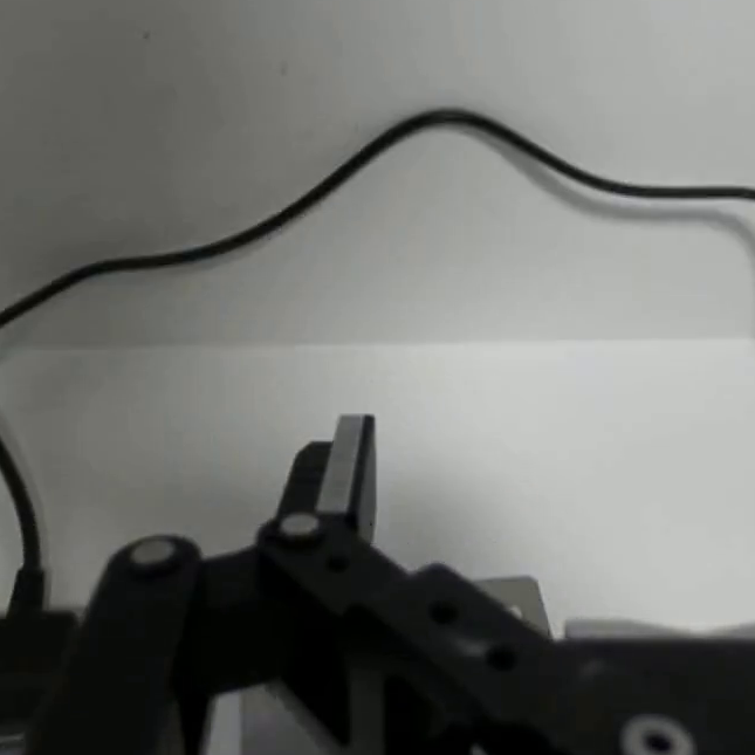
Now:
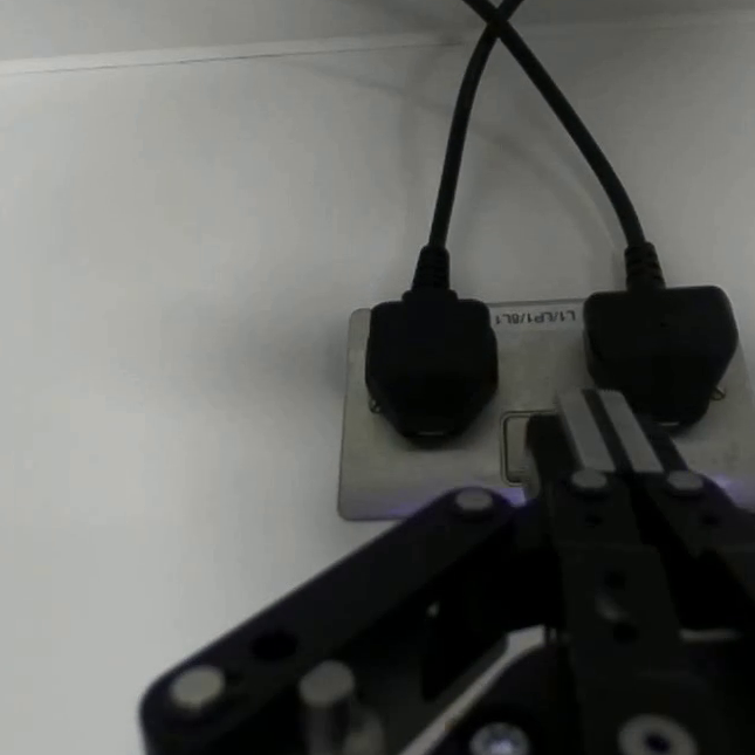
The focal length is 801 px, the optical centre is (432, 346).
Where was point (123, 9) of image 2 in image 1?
out of view
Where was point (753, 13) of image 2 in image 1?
[212, 347]
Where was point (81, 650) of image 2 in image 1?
out of view
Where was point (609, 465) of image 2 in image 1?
on the gripper
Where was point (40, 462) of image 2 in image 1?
out of view
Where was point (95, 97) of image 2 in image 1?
out of view
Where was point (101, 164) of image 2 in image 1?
out of view
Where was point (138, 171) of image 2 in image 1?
out of view
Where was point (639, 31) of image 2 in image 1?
[116, 357]
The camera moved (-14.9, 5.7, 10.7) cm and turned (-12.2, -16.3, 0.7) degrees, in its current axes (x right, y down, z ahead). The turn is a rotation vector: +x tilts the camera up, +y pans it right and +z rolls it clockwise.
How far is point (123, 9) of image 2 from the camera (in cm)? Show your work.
In image 1: out of view, so can't triangulate
Depth ≈ 38.9 cm
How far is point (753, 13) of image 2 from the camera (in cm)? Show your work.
In image 1: (212, 347)
Lens distortion: small
With the camera's turn undone = (212, 347) rotated by (12.2, 16.3, -0.7) degrees = (443, 177)
Shift in x = 443 - 753 = -310 px
Pixels from centre = 443 - 432 = 11 px
Depth = (focal length · move right - pixels from centre · move ahead) / shift = (801 · (-14.9) - 11 · 10.7) / (-310) = (-11934.9 - 117.7) / (-310) = -12052.6 / (-310) = 38.9 cm
